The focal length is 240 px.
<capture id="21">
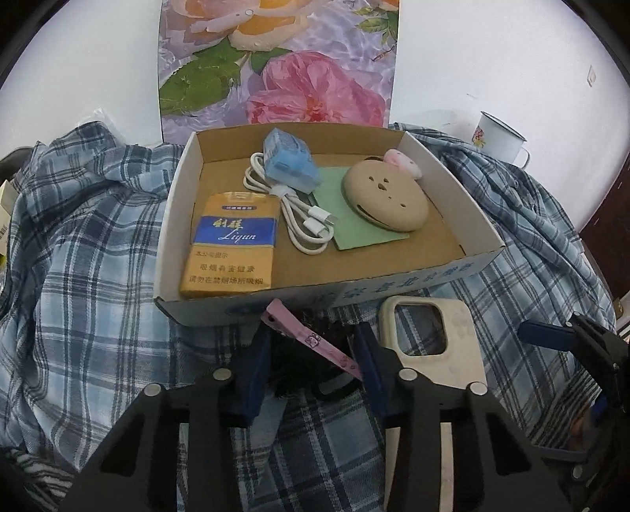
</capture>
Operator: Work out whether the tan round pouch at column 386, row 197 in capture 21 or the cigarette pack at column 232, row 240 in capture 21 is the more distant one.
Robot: tan round pouch
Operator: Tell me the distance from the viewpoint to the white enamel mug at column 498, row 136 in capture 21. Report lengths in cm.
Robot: 28.7
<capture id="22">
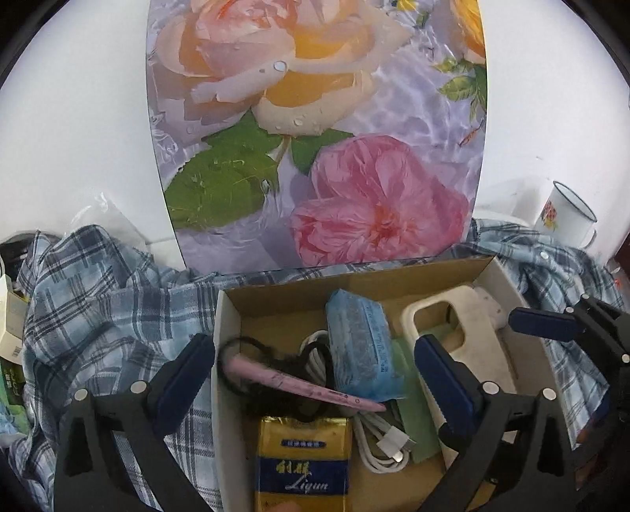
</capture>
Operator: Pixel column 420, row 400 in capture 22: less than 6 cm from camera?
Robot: No.
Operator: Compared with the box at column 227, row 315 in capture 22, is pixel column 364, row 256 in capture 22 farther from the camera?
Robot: Yes.
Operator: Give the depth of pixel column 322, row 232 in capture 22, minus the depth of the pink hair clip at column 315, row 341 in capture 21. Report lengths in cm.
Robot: 10.4
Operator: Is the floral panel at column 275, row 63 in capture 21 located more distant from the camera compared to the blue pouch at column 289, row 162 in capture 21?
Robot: Yes.
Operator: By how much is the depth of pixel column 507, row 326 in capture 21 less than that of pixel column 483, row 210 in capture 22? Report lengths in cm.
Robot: 16.6
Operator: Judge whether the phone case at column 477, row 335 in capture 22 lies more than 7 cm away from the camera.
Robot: Yes.
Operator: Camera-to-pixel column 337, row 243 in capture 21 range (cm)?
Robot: 17.3
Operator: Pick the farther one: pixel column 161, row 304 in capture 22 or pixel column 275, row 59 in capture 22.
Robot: pixel column 161, row 304 in capture 22
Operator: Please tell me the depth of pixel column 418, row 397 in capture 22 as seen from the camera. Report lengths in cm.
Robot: 13.8
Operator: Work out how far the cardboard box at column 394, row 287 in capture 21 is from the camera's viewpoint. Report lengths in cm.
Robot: 14.4
